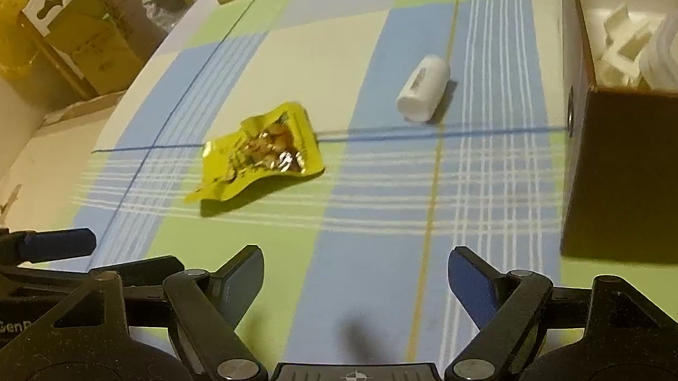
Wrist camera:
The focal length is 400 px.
Query: Which border of the frame, right or left, lies nearest the brown cardboard box at (x=672, y=176)?
A. right
B. left
Result: A.
Query: To centre the brown cardboard box at (x=672, y=176) in the shot, which way should the camera pan, right or left?
A. left
B. right
Result: B.
